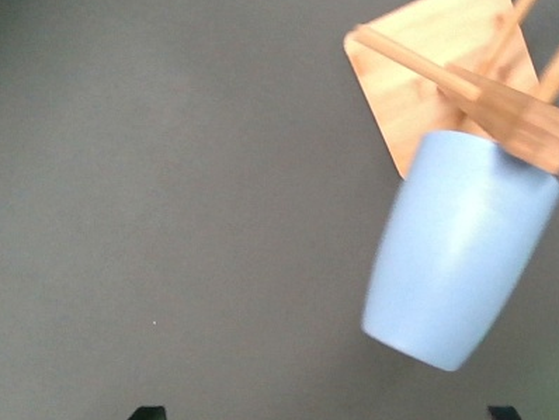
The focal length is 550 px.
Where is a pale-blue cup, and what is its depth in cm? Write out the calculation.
Pixel: (471, 210)
Endpoints: (404, 351), (500, 148)
Span in the image = sqrt((500 - 404)^2 + (351 - 148)^2) = 225 px
Physical span: about 10.6 cm
Depth = focal length * physical span / span in the image = 550 * 10.6 / 225 = 25.9 cm
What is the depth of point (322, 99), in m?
0.55
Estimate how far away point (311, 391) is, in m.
0.67
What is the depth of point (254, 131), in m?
0.57
